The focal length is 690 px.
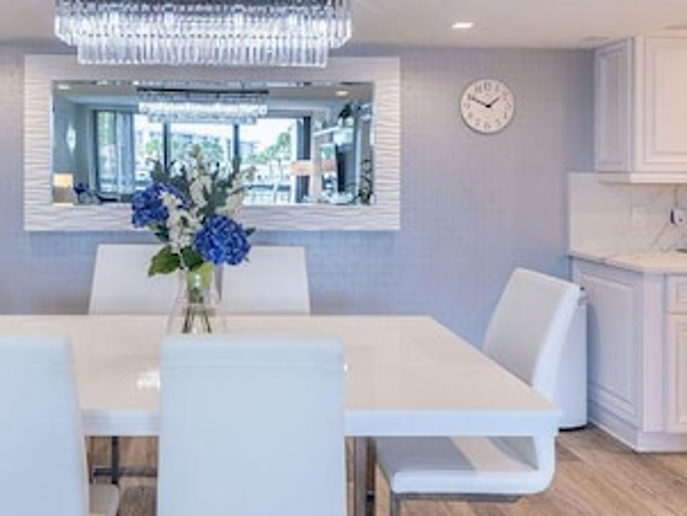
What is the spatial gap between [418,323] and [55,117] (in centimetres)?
228

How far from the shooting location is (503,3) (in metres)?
3.09

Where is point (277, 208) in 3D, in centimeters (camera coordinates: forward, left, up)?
(393, 39, 29)

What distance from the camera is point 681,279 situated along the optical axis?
3754mm

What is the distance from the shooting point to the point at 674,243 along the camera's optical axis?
14.6 ft

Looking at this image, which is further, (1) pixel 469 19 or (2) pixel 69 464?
(1) pixel 469 19

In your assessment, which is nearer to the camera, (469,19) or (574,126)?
(469,19)

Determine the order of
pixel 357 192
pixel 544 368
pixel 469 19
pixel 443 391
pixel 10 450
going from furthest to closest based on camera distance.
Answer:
pixel 357 192, pixel 469 19, pixel 544 368, pixel 443 391, pixel 10 450

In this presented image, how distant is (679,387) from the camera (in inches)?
150

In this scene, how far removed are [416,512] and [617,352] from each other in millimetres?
1535

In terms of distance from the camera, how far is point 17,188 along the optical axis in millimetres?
3672

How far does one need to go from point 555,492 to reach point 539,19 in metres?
2.15

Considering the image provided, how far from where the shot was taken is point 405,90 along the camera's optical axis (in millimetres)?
4079

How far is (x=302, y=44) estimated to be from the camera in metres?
2.56

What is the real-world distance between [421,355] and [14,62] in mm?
2774

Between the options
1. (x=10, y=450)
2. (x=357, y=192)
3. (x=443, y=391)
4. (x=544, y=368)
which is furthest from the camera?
(x=357, y=192)

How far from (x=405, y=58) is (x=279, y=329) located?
2065 millimetres

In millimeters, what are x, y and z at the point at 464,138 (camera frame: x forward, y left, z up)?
(4182, -683, 717)

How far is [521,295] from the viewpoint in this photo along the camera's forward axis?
2779mm

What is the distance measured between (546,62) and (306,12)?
2.20 m

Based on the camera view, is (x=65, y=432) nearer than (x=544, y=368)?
Yes

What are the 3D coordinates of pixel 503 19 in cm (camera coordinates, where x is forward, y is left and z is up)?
(340, -75, 116)

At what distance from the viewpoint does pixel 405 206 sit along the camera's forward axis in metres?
4.14
